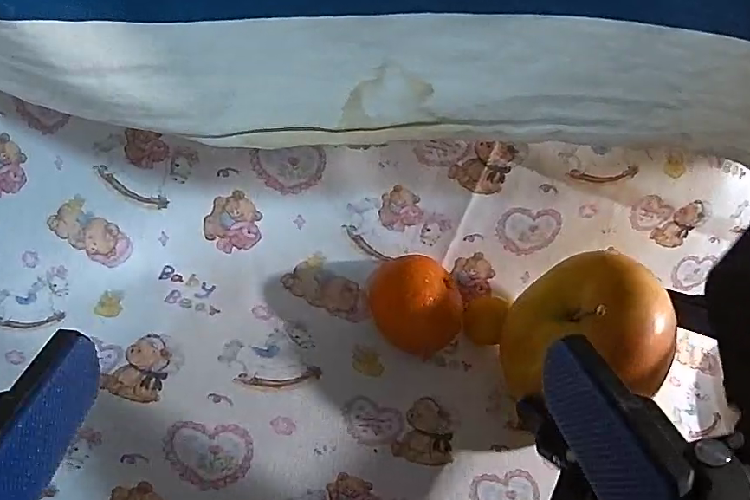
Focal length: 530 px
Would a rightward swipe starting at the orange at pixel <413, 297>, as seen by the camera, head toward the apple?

yes

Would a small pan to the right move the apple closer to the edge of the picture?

no

